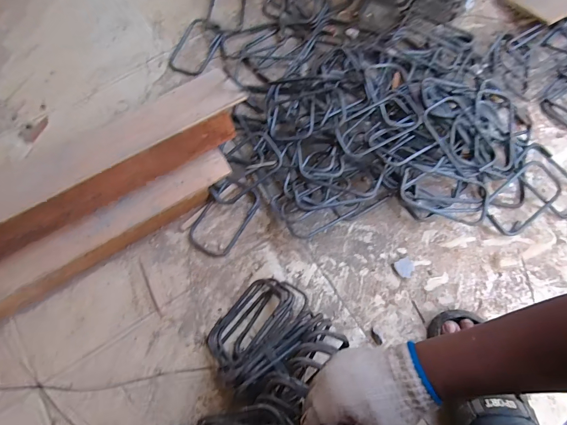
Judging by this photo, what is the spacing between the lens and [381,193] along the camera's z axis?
63.0cm

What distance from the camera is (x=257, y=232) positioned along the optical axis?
61.4 cm

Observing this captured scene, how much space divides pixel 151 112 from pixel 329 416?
0.60 metres

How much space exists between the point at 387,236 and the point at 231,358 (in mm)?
341

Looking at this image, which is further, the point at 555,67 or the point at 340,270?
the point at 555,67

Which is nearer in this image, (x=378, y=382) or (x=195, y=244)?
(x=378, y=382)

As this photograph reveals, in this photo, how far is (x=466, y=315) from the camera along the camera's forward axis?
53.1 centimetres

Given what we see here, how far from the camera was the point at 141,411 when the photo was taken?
52.6 centimetres

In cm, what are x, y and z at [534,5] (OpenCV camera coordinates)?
(56.5, -46.7, 74.1)

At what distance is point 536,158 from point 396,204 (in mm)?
281

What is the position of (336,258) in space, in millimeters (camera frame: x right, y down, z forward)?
(96, 83, 595)

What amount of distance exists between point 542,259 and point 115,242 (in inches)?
29.88

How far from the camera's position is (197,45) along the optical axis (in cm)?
75.0

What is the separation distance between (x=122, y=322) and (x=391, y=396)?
1.516 ft

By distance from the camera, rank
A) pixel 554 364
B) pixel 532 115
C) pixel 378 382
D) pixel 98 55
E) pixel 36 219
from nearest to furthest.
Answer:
pixel 554 364 < pixel 378 382 < pixel 36 219 < pixel 532 115 < pixel 98 55

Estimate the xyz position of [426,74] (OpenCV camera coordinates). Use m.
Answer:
(0.293, -0.282, 0.673)

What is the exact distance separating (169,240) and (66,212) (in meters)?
0.17

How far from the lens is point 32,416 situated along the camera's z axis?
51.6 centimetres

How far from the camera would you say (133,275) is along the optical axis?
60.0 centimetres

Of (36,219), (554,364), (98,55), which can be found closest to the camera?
(554,364)

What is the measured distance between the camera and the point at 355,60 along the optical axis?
63.6cm

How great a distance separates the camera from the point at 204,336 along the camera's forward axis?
560 millimetres

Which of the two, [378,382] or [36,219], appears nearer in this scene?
[378,382]
